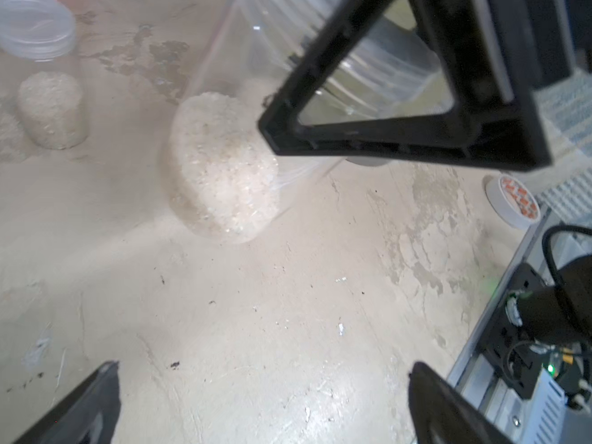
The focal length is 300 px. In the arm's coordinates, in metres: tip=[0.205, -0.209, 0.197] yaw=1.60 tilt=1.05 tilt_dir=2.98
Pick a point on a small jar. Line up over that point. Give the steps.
Small jar: pixel (30, 23)
Spot straight below the gripper: (198, 368)
Error right in the image ~ -0.156 m
Error up in the image ~ 0.198 m
Image right, in the arm's axes = (cos(yaw), sin(yaw)) = (cos(1.60), sin(1.60)) = (-0.029, 1.000)
Image up, in the arm's axes = (-sin(yaw), cos(yaw)) = (-1.000, -0.029)
Move = error right * image right + error up * image up = -0.156 * (-0.029, 1.000) + 0.198 * (-1.000, -0.029) = (-0.193, -0.162) m
Target = tip + move = (0.205, -0.209) + (-0.193, -0.162) = (0.012, -0.371) m
Distance to move = sqrt((-0.193)**2 + (-0.162)**2) = 0.252 m
Lined up already (within 0.02 m)? 0.252 >= 0.02, so no
